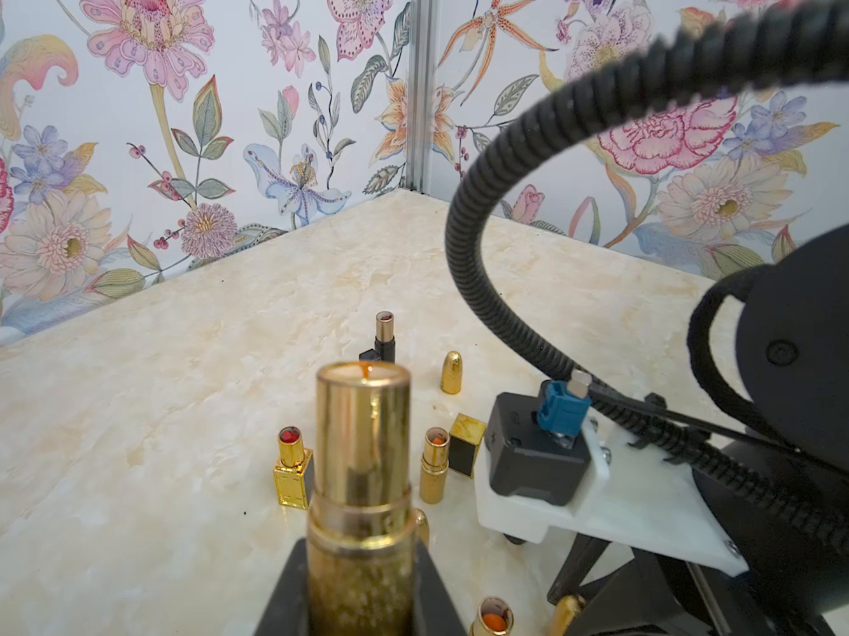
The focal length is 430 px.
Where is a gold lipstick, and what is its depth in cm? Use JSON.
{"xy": [360, 523], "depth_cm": 7.2}
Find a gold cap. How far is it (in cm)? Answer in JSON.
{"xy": [364, 388], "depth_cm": 7.1}
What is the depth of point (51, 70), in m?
0.464
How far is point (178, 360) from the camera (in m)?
0.461
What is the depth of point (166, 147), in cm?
57.4
